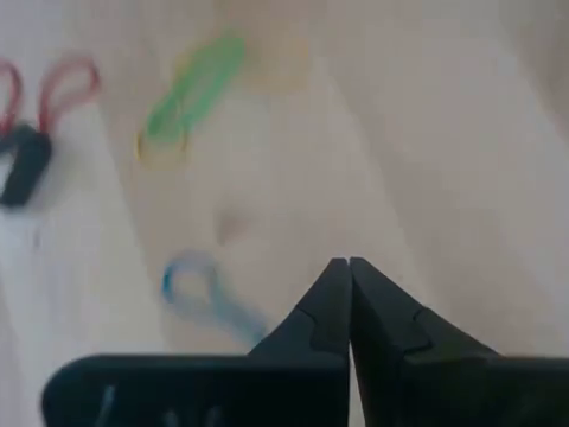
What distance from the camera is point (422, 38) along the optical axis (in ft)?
0.693

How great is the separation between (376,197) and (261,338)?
0.312ft

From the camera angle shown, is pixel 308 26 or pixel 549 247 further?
pixel 308 26

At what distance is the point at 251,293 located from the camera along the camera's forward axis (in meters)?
0.208

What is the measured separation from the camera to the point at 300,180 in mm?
213

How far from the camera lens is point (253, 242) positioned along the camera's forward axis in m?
0.213

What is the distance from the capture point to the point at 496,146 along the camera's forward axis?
0.192 m

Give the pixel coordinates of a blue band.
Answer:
(204, 295)

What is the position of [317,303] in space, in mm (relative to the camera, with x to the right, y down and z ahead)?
(6, 17, 75)

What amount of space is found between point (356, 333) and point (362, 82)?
167 millimetres

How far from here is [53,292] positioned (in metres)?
0.235

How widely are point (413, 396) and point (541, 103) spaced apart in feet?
0.646

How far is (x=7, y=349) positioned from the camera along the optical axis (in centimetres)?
23.6

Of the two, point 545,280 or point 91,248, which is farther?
point 91,248

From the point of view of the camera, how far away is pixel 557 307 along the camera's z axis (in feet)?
0.569

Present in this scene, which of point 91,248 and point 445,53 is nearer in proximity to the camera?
point 445,53

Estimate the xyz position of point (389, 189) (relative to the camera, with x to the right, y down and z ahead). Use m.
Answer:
(0.055, -0.013, 0.201)

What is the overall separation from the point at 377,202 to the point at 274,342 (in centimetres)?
15.1
